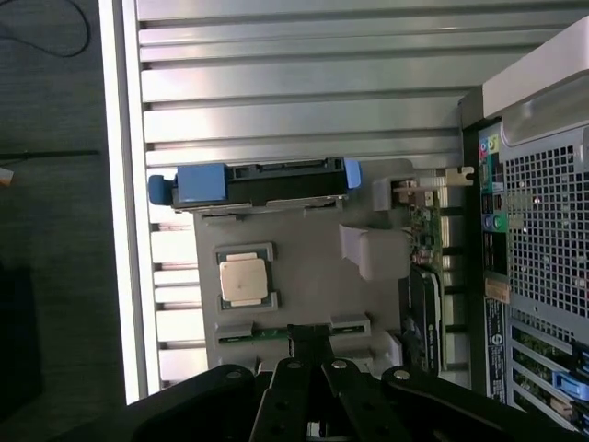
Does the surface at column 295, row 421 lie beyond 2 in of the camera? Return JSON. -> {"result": true}
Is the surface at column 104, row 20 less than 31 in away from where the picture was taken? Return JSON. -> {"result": true}
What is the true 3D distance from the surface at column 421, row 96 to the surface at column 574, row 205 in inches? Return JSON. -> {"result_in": 7.0}
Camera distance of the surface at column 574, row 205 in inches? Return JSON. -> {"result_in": 9.2}
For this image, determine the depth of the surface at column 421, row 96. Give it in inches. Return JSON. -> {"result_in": 14.1}
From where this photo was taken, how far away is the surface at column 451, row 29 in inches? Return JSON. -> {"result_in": 13.9}
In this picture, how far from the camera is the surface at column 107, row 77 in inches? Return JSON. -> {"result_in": 14.0}
